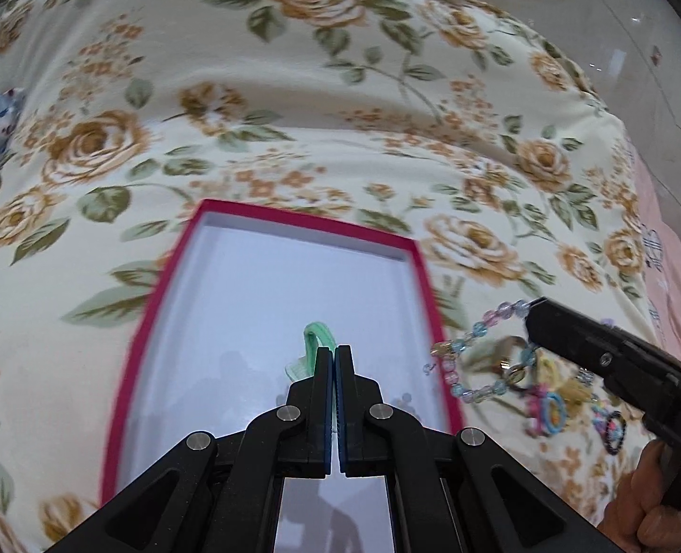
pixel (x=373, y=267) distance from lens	27.6 cm
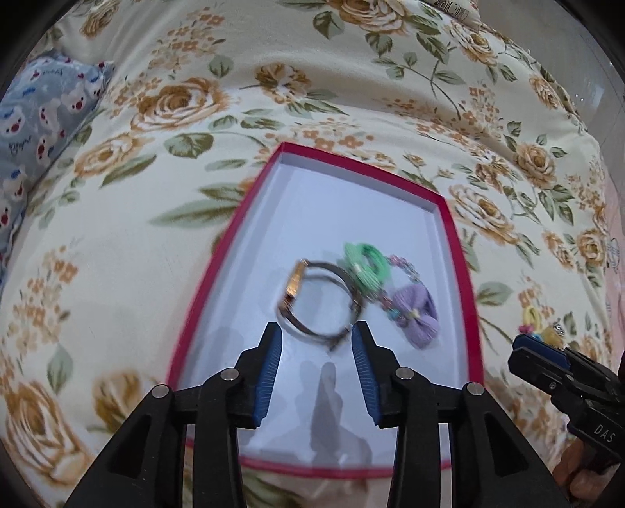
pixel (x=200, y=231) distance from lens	18.9 cm
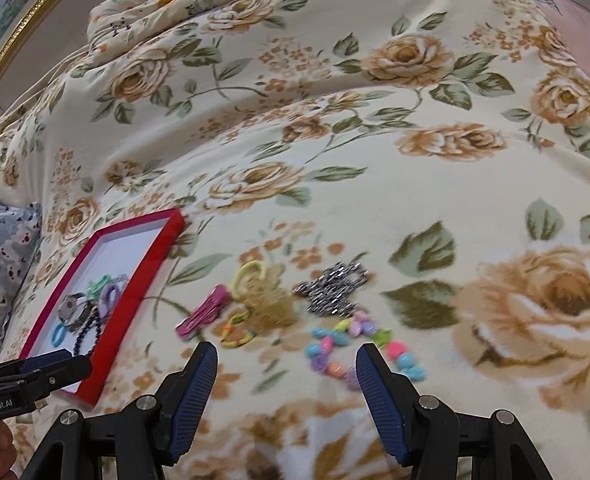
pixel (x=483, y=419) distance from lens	6.1 cm
